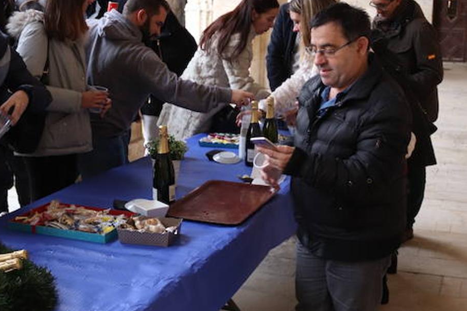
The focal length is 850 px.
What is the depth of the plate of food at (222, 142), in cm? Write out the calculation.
Edges: (198, 140), (239, 141)
Actual size: about 21.4 cm
Size in pixels = sqrt((239 - 198)^2 + (141 - 140)^2) = 41 px
Distance from the camera = focal length * actual size / size in pixels = 850 * 21.4 / 41 = 443.7 cm
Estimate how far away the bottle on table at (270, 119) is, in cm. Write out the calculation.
Edges: (270, 95), (273, 143)
Actual size: about 21.7 cm
Size in pixels = sqrt((273 - 270)^2 + (143 - 95)^2) = 48 px
Distance from the camera = focal length * actual size / size in pixels = 850 * 21.7 / 48 = 384.3 cm
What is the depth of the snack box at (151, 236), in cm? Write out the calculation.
Edges: (118, 240), (180, 226)
Actual size: about 19.9 cm
Size in pixels = sqrt((180 - 118)^2 + (240 - 226)^2) = 64 px
Distance from the camera = focal length * actual size / size in pixels = 850 * 19.9 / 64 = 264.3 cm
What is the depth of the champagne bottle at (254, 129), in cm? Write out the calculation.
Edges: (257, 101), (246, 165)
Actual size: about 29.6 cm
Size in pixels = sqrt((257 - 246)^2 + (165 - 101)^2) = 65 px
Distance from the camera = focal length * actual size / size in pixels = 850 * 29.6 / 65 = 387.1 cm
